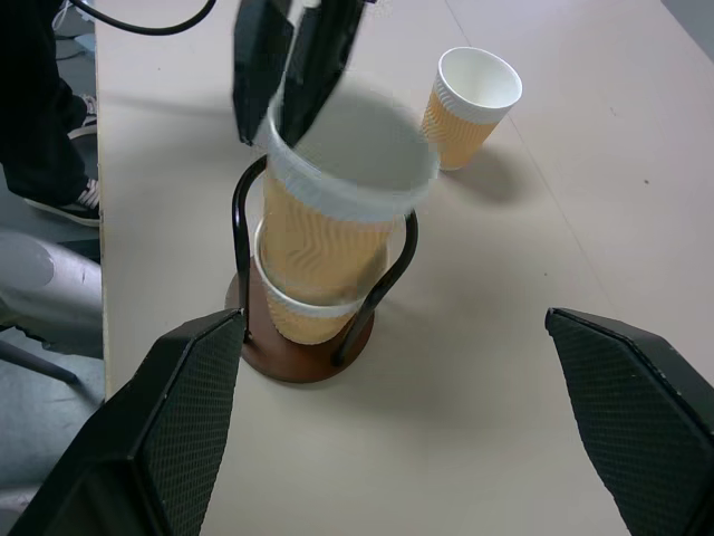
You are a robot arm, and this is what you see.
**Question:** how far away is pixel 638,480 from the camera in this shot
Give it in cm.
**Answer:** 7.1cm.

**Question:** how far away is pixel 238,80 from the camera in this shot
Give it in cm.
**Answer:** 16.5cm.

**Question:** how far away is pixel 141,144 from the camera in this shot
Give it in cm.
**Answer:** 35.2cm.

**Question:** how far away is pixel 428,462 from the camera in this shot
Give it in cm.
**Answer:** 29.0cm.

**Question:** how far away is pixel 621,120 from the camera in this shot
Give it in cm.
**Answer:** 51.2cm.

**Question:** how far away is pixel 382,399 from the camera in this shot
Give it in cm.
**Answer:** 30.2cm.

